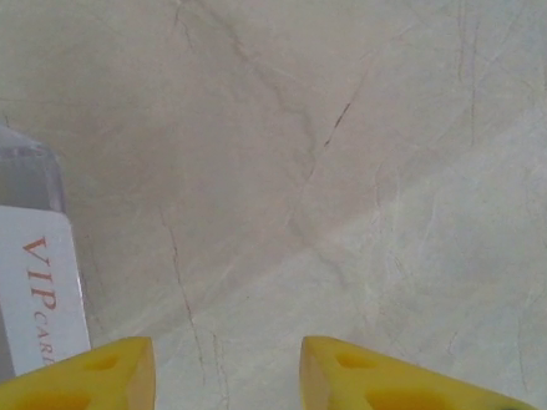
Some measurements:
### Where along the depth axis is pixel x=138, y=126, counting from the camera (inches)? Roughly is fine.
6

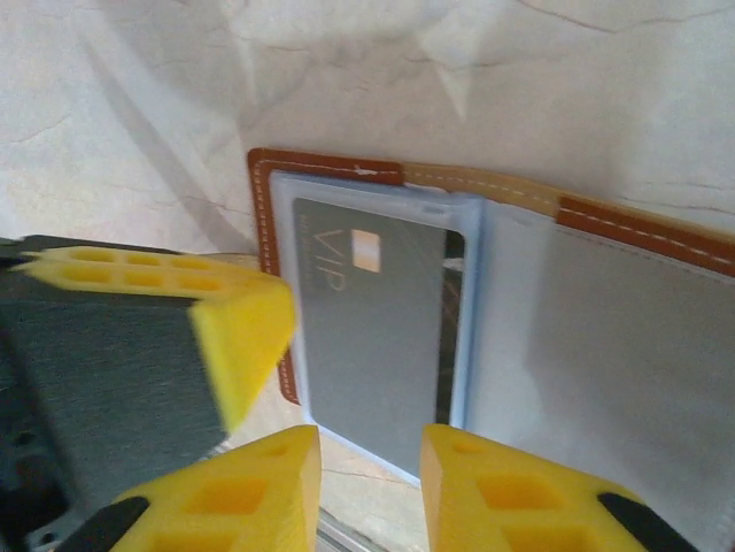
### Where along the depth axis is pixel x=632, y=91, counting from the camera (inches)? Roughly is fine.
3

